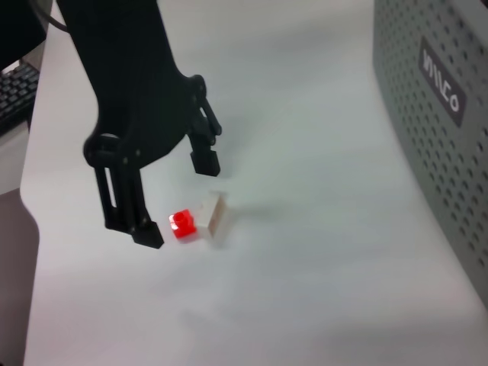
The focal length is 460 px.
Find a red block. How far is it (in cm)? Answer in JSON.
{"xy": [183, 223], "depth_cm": 33.1}
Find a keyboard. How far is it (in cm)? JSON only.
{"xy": [18, 92], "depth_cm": 76.1}
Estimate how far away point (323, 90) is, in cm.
40.4
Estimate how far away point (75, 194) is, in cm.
38.0
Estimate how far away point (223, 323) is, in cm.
29.2
